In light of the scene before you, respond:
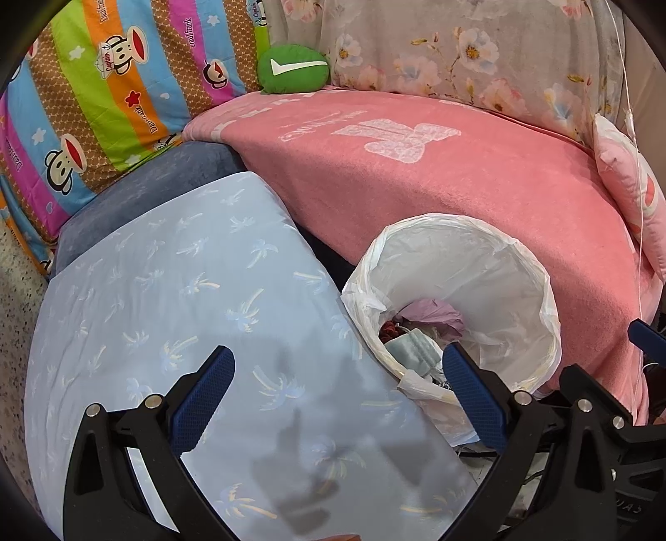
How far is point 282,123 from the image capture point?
0.59 meters

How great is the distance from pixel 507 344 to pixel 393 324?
192mm

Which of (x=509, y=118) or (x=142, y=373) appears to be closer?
(x=142, y=373)

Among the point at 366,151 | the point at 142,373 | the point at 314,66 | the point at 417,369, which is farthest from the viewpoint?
the point at 314,66

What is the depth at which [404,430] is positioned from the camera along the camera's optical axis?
173 millimetres

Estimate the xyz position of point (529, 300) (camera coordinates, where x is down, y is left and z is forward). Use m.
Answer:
(0.037, -0.248, 0.265)

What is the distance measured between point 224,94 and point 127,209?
72.6 cm

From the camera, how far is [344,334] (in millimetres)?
238

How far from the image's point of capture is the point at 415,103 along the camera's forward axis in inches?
27.18

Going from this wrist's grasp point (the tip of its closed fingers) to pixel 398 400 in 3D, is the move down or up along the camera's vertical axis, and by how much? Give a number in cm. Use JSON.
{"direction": "down", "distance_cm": 7.3}

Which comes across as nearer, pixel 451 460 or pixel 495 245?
pixel 451 460

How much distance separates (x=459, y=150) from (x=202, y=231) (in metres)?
0.50

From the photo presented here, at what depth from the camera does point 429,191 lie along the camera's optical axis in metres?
0.35

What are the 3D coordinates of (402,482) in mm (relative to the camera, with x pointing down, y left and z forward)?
(162, -49, 143)

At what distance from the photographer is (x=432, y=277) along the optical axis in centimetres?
38.9

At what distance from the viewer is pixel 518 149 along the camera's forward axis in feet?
1.46

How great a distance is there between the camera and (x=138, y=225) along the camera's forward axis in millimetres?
411

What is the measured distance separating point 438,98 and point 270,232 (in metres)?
0.90

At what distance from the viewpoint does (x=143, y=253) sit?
34.8 centimetres

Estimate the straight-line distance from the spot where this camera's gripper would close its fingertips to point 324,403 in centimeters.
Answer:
10.0

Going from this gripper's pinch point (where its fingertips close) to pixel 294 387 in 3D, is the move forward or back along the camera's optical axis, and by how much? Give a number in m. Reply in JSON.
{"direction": "forward", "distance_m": 0.075}

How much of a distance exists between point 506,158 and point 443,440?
0.52 m

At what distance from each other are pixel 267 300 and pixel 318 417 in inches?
5.35

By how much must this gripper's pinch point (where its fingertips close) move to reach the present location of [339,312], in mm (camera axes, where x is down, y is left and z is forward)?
(6, 0, 124)

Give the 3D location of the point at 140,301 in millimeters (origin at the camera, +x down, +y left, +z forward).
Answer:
(42, 276, 277)

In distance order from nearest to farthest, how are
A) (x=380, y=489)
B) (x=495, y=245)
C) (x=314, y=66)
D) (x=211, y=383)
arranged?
(x=211, y=383) → (x=380, y=489) → (x=495, y=245) → (x=314, y=66)

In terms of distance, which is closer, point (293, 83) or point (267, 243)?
point (267, 243)
